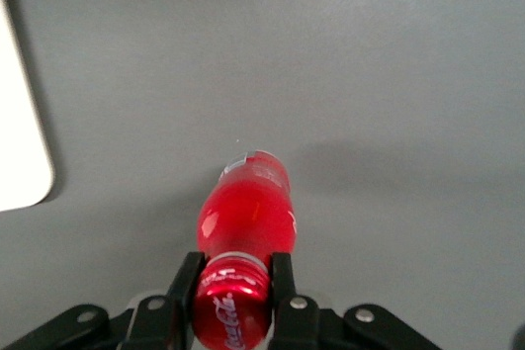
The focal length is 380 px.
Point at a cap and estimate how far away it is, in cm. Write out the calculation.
Pixel: (230, 303)
Edges: (194, 303), (269, 303)
Apparent span = 269 − 194 = 75 px
Physical span ≈ 2.3 cm
Distance from the camera = focal length × physical span / apparent span = 380 × 2.3 / 75 = 11.7 cm
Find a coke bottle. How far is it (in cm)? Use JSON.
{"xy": [246, 221], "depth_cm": 15.8}
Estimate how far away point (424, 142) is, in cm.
37.7
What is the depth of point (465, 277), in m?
0.398
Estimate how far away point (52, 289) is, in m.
0.414
